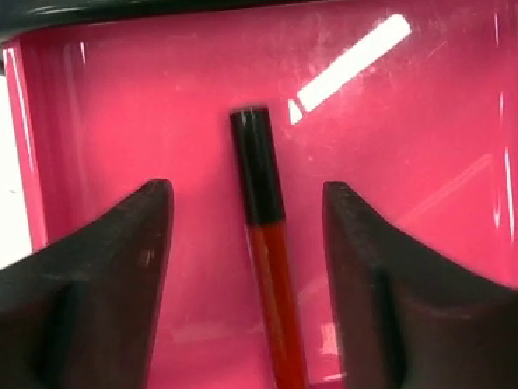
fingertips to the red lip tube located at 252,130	1.2 inches
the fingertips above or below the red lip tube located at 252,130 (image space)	below
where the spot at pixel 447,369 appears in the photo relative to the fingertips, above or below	below
